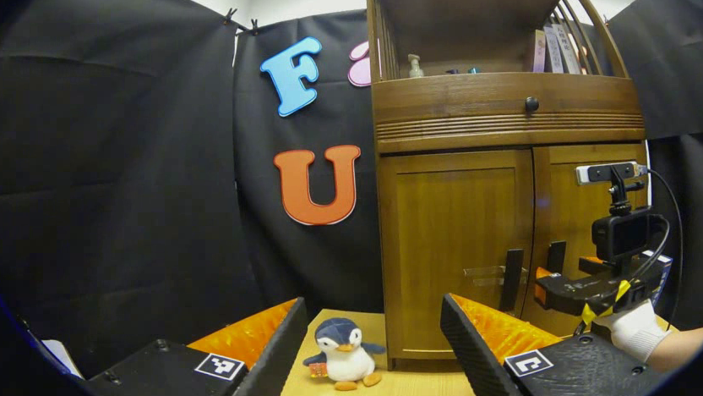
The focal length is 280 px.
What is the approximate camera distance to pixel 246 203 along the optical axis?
1.058 m

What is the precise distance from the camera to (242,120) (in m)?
1.020

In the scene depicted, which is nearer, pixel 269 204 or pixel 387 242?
pixel 387 242

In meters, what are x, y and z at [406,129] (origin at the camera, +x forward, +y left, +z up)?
(0.466, -0.099, 0.141)

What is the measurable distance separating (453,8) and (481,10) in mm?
96

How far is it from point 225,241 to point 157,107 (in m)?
0.596

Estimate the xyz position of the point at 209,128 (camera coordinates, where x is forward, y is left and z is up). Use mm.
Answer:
(888, 544, 286)

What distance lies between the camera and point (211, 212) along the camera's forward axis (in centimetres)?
88.9

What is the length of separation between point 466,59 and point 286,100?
0.713 m

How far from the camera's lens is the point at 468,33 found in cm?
73.0

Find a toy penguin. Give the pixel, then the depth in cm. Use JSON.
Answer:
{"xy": [345, 354], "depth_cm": 52.6}

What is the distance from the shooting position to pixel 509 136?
40.3cm

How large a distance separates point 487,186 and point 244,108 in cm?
98.9

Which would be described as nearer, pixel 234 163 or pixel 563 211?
pixel 563 211

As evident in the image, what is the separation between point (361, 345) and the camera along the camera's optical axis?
22.73 inches

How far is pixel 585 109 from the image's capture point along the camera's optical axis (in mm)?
335

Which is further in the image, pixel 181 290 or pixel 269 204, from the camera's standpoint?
pixel 269 204

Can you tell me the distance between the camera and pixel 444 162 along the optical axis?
454mm
